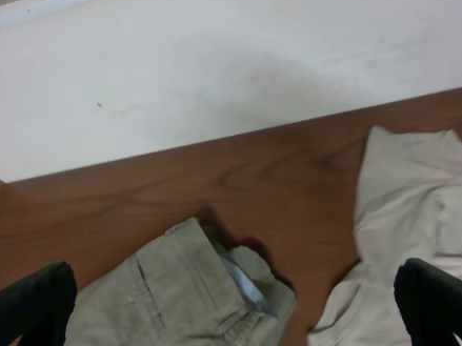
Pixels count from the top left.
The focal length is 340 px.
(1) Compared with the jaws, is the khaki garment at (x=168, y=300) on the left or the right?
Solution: left
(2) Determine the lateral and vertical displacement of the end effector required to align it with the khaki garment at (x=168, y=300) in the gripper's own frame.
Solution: 9.1 centimeters left, 30.3 centimeters down
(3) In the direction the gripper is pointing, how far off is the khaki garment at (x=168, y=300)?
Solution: 25.6 centimeters
